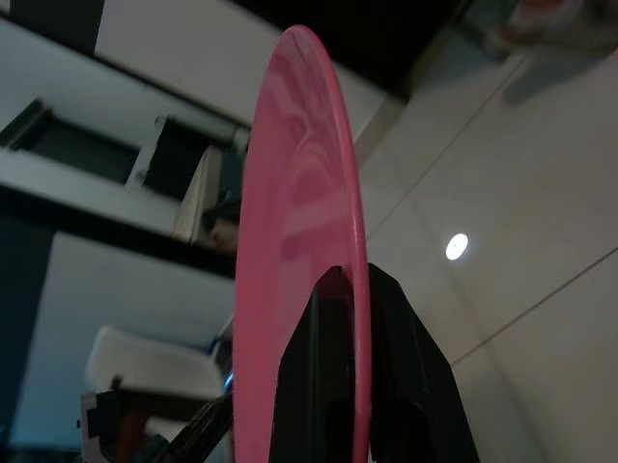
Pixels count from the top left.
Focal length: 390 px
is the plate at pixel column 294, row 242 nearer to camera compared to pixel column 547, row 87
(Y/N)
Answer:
Y
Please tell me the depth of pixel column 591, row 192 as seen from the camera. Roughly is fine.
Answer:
79cm
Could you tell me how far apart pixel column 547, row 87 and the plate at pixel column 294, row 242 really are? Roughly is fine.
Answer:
102cm
